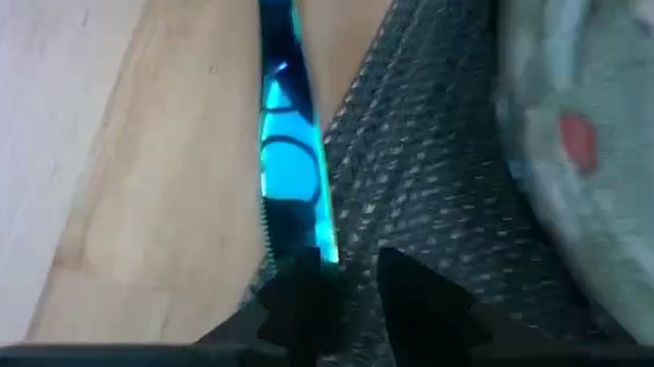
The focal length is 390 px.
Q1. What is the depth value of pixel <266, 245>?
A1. ~11cm

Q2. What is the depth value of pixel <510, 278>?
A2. ~12cm

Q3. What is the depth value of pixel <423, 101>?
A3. ~13cm

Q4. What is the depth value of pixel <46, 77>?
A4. ~11cm

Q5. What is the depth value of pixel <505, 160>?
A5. ~13cm

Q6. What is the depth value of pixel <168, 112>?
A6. ~11cm

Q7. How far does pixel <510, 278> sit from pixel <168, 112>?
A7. ~12cm

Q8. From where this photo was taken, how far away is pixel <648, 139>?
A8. ~13cm

